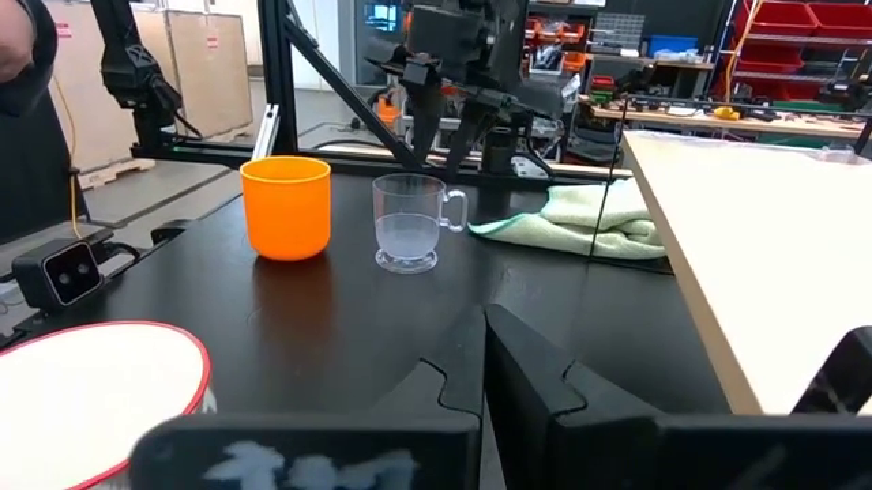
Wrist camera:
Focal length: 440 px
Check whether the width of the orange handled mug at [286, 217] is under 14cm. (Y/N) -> Y
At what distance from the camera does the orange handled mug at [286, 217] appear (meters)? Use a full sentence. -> Relative to the camera, the orange handled mug at [286, 217] sits at a depth of 0.422m.
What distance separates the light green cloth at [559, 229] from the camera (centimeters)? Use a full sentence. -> In camera coordinates, the light green cloth at [559, 229] has a depth of 52.2cm.
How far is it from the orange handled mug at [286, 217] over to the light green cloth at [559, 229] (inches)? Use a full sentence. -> Between the orange handled mug at [286, 217] and the light green cloth at [559, 229], the distance is 12.0in.
